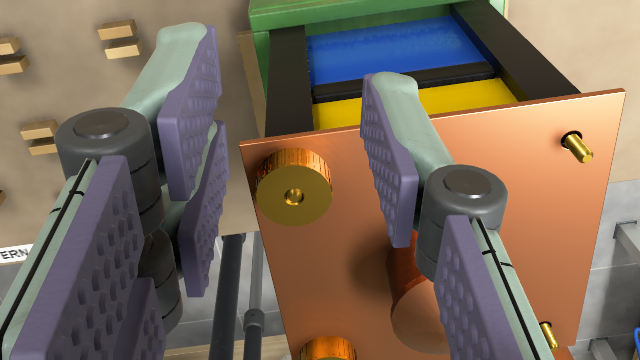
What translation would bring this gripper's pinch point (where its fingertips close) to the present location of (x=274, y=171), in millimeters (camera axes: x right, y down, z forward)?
(-8, 7, 45)

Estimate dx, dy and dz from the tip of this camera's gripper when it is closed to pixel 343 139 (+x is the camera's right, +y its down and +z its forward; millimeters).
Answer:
(14, -4, 52)

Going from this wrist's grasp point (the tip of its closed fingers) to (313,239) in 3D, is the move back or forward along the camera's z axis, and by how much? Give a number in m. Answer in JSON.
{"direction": "forward", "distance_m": 0.076}

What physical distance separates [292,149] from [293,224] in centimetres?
2.6

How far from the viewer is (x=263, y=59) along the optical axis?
30.1 centimetres

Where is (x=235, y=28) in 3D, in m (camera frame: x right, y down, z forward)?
(-0.050, -0.089, 0.327)

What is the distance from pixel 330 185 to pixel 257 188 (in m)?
0.024

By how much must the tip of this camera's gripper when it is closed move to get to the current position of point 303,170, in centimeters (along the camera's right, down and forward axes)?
(0.1, 0.7, 4.5)

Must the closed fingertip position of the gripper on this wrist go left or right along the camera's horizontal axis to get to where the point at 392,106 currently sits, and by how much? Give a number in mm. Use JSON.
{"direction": "right", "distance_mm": 23}

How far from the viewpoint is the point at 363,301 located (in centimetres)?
22.9

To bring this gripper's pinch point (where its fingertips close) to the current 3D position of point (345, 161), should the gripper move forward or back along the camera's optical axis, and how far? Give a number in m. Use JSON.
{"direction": "forward", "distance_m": 0.057}

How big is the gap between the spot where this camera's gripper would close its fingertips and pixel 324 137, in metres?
0.052

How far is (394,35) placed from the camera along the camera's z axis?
0.932 feet

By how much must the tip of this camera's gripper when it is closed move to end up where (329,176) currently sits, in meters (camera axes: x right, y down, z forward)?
(0.009, 0.008, 0.052)

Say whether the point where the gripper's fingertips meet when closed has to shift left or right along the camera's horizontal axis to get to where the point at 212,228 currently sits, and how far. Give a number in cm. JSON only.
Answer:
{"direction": "left", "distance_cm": 1.9}

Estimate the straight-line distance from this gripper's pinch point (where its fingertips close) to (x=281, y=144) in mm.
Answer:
52

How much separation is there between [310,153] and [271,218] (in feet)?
0.084

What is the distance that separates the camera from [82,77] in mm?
339

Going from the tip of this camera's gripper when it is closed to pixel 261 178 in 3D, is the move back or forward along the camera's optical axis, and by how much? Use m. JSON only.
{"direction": "forward", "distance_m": 0.048}

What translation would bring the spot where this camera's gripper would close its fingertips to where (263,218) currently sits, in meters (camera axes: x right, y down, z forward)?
(-0.014, 0.024, 0.069)
